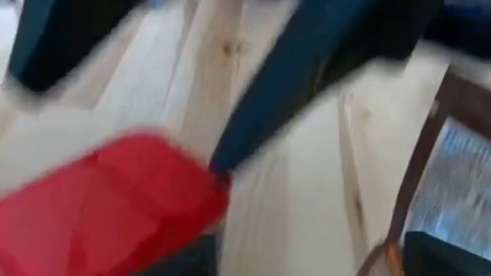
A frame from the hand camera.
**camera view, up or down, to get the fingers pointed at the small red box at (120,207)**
up

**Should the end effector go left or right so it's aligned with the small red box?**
left

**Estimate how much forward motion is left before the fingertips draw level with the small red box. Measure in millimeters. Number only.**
6

